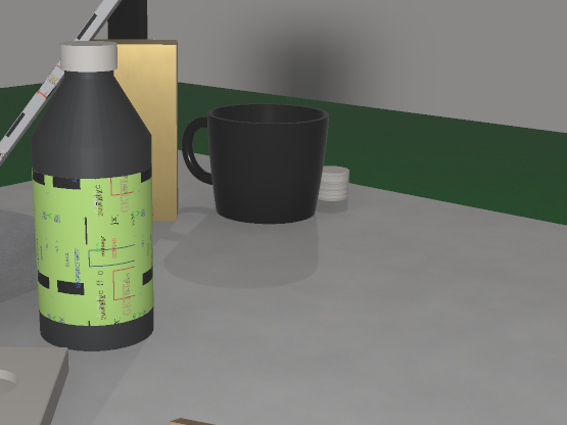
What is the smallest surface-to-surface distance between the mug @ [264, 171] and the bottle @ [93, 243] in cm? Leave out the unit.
20.2

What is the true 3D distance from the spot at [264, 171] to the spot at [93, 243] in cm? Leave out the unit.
26.8

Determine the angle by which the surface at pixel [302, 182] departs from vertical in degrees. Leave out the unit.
7

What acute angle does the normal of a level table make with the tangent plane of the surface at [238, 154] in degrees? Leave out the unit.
5

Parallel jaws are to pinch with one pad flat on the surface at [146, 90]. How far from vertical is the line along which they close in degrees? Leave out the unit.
90

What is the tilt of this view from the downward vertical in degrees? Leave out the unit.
75

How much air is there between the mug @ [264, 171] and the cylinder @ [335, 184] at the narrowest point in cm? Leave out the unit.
1.6

